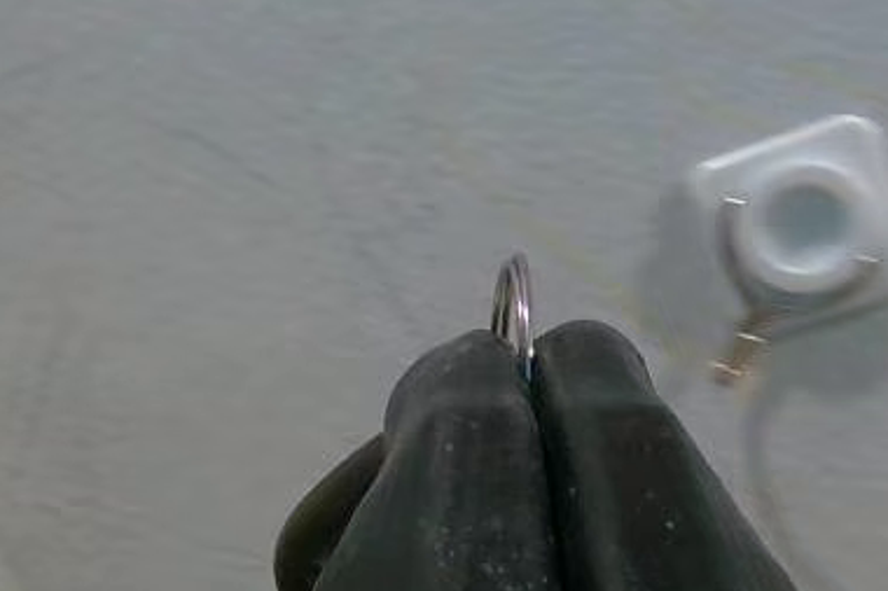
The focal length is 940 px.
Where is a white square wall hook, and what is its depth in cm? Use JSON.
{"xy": [805, 213], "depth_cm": 20.9}
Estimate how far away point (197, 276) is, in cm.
26.3
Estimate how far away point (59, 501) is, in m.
0.28
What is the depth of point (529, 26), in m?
0.23
